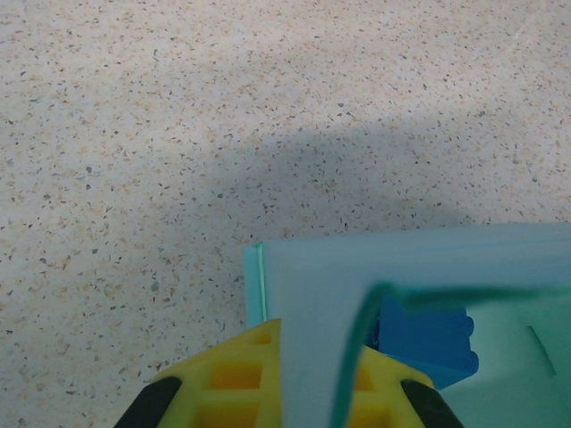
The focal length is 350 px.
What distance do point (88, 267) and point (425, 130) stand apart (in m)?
0.231

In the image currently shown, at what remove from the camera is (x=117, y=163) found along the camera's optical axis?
20.9 centimetres

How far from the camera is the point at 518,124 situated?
0.849 ft

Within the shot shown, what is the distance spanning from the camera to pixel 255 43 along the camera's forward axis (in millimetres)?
264

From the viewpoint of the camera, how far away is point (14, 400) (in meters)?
0.155

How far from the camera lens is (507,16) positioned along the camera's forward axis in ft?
1.026

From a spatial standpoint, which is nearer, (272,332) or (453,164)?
(272,332)

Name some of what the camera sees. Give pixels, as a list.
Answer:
- paper box (401,268)

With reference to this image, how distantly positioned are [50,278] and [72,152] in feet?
0.256

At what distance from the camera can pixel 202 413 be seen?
0.058 m

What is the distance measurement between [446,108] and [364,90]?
63 mm

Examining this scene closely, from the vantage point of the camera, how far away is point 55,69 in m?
0.234

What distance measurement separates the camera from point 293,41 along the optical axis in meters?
0.269

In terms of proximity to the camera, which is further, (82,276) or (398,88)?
(398,88)

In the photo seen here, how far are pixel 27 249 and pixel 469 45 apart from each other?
352mm

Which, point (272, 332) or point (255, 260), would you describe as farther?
point (255, 260)

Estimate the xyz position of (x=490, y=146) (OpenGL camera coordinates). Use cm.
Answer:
(14.7, 4.8, -24.7)

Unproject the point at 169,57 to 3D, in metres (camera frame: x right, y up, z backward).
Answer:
(-0.083, 0.113, -0.249)
